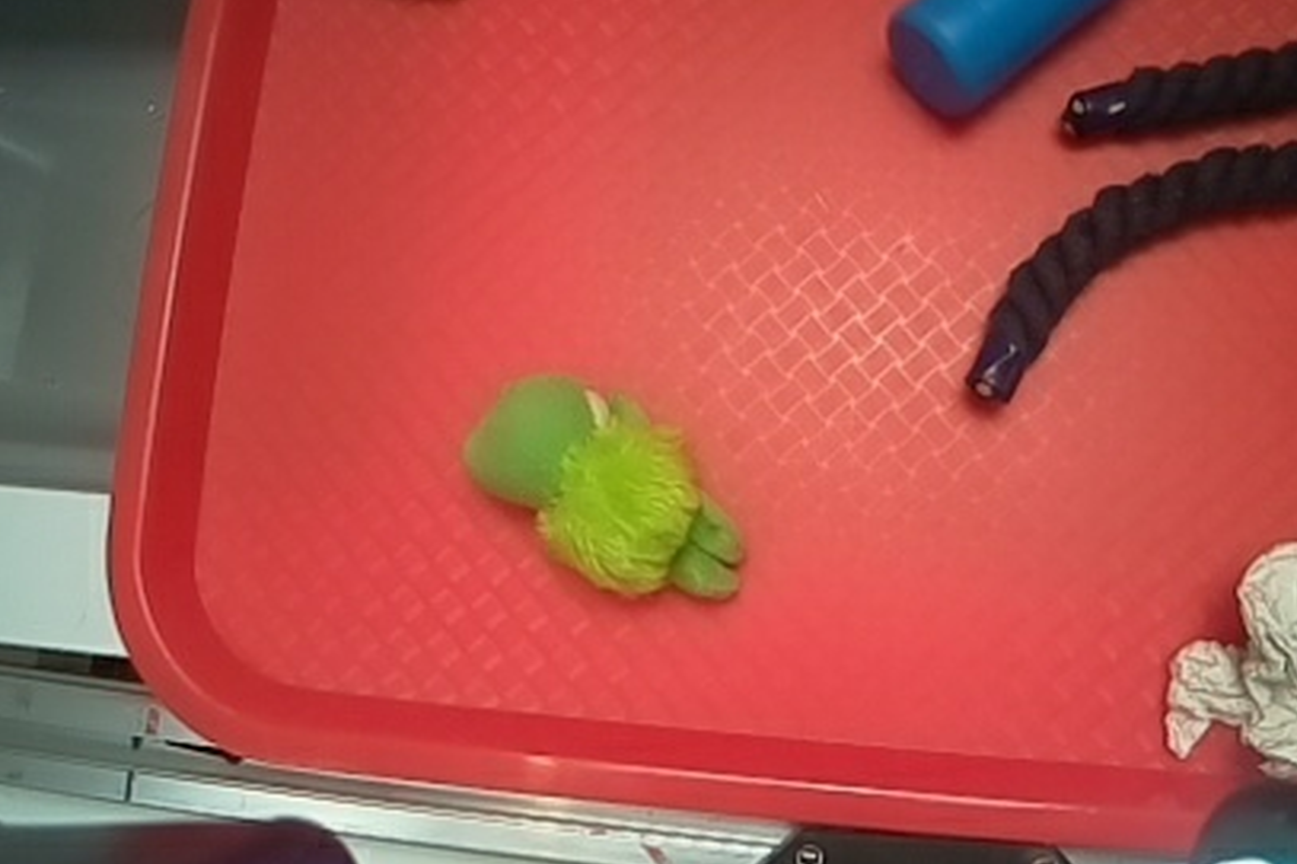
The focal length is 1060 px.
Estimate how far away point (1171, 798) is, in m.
0.268
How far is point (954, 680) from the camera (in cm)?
28.2
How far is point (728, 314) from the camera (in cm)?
29.2
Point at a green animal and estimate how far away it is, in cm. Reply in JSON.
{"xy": [607, 476], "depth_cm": 25.7}
